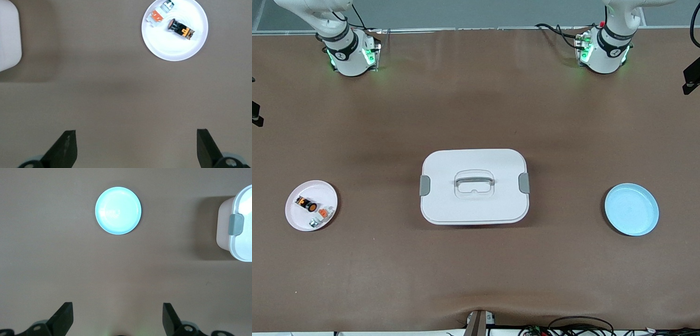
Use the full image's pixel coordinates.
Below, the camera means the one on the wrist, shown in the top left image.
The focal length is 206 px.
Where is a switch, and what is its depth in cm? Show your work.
Pixel: (182, 29)
Endpoints: (169, 23), (191, 36)
Apparent size = sqrt((191 - 169)**2 + (36 - 23)**2) = 26 px
Real size ~ 7.2 cm
Depth = focal length * real size / apparent size = 206 * 7.2 / 26 = 57.0 cm
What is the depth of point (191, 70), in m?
0.604
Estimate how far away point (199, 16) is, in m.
0.574
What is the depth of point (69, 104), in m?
0.626
